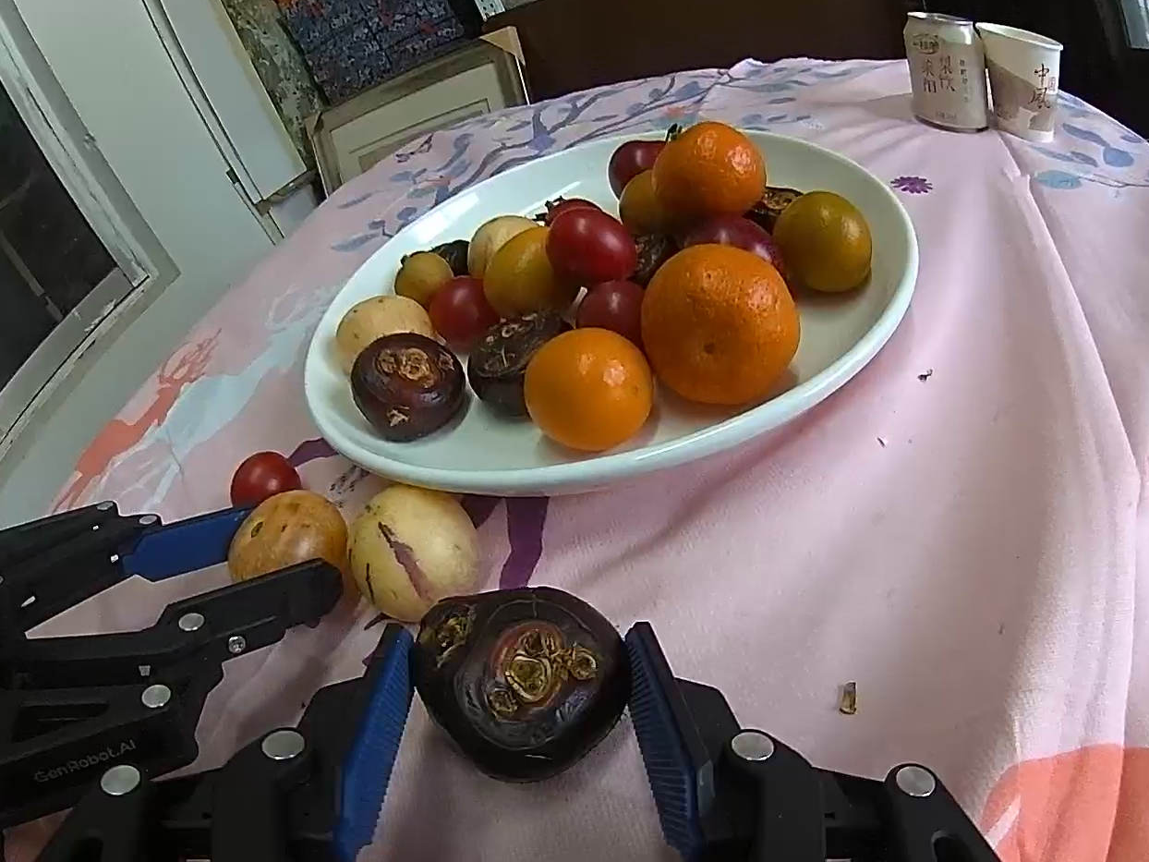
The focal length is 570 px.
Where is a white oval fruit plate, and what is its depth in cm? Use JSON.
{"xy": [478, 454], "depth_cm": 19.1}
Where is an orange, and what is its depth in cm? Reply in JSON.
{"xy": [719, 321], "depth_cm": 13.9}
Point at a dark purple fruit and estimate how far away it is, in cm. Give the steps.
Location: (406, 379)
Endpoints: (363, 413), (452, 353)
Span in pixels = √((452 - 363)² + (413 - 353)²) = 107 px
True span ≈ 3.9 cm
Depth = focal length · true span / span in pixels = 570 · 3.9 / 107 = 20.8 cm
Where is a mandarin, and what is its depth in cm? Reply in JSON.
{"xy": [709, 170], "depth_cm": 16.8}
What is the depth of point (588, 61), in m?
0.94
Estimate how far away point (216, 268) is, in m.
1.21
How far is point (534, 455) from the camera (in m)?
0.18
